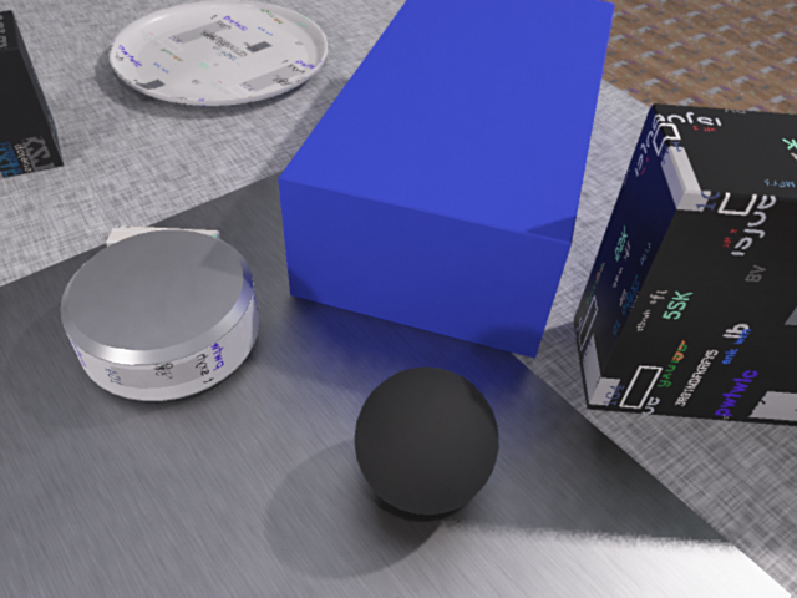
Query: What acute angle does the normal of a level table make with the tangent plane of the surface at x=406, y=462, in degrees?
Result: 39
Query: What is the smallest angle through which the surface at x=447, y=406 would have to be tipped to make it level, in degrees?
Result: 12
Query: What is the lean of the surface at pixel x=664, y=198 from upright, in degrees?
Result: 0
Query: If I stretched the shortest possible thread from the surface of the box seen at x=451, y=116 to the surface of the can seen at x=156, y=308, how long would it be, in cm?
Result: 1.9
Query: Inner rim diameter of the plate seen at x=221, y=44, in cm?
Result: 16.0
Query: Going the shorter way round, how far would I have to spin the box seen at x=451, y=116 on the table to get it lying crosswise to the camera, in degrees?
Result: 73
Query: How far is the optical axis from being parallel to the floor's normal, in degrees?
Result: 43
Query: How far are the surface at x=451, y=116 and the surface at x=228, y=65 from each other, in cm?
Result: 24.9
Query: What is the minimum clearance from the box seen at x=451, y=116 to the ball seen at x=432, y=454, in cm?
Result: 5.0
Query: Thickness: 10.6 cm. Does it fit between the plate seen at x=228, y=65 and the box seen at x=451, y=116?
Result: No
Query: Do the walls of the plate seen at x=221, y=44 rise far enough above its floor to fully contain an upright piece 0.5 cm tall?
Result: Yes
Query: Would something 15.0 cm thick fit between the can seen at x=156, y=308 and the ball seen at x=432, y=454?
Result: No
